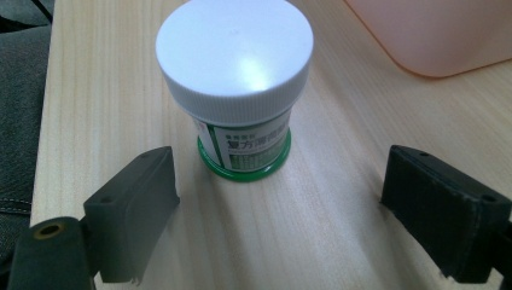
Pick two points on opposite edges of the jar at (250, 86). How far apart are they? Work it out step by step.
Actual size ~ 3.3 cm
Edges: (168, 86), (303, 86)
Size in pixels = 303 - 168 = 135 px
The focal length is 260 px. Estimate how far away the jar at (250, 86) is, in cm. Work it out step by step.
Depth = focal length * actual size / size in pixels = 260 * 3.3 / 135 = 6.4 cm
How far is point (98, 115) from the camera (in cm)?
12.2
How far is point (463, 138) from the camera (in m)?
0.112
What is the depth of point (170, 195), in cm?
8.5
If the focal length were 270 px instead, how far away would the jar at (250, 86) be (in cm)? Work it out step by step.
Depth = focal length * actual size / size in pixels = 270 * 3.3 / 135 = 6.6 cm
